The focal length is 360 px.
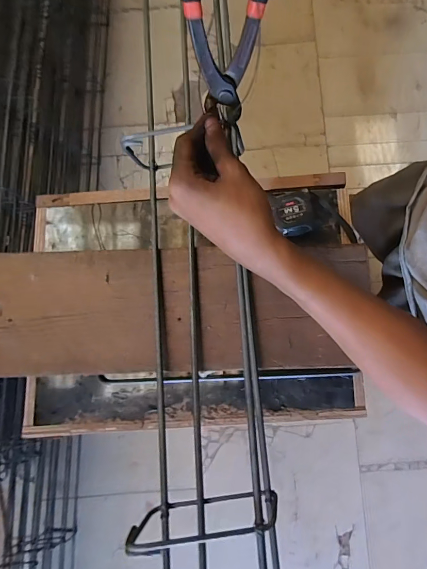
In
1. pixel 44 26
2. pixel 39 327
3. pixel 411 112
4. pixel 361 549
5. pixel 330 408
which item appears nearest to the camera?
pixel 39 327

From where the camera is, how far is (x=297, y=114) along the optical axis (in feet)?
5.099

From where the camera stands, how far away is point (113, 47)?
1.790 metres

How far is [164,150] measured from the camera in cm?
171.4

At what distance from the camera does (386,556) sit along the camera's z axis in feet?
4.052

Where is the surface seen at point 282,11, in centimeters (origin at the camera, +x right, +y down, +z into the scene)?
(33.0, -126.6, 152.0)

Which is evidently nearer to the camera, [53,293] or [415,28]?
[53,293]

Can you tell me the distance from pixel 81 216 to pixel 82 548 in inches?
55.88

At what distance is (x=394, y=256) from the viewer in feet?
1.795

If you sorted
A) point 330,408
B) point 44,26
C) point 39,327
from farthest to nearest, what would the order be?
point 44,26
point 330,408
point 39,327

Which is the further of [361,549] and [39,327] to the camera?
[361,549]

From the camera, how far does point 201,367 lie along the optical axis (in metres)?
0.385

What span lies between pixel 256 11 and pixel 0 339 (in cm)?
40.9

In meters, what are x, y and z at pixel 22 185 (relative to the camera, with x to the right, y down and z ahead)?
(-0.628, -0.358, 1.392)

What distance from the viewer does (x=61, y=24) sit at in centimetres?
166.3

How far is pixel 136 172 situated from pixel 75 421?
1257mm

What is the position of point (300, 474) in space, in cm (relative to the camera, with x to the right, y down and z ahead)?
(35.6, 71.9, 137.2)

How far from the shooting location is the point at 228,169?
0.932ft

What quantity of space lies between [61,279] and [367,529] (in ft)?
4.668

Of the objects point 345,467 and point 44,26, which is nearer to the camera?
point 345,467

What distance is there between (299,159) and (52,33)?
3.868ft

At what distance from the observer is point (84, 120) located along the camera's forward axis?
1.773 metres

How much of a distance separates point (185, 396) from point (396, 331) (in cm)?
36.4
